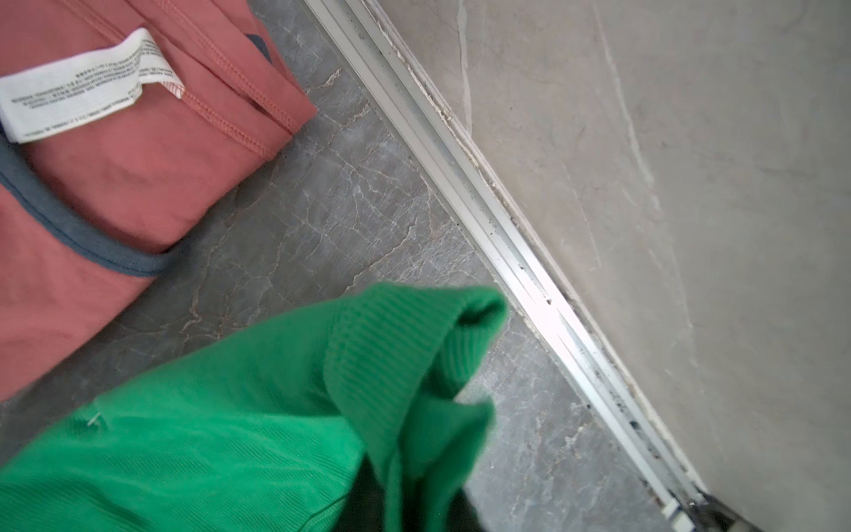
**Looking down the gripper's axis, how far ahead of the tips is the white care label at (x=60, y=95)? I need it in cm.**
Approx. 10.0 centimetres

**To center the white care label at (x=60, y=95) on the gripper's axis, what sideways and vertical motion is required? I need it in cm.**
Left: 17.3 centimetres / up: 9.3 centimetres

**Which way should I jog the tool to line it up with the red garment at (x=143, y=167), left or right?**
Left

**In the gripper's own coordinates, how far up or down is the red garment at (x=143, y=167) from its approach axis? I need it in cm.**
Up: 6.2 centimetres

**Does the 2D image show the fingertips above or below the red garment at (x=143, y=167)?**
Below

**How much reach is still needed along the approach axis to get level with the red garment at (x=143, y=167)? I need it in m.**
Approx. 0.094 metres

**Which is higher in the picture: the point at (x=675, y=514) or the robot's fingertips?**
The robot's fingertips

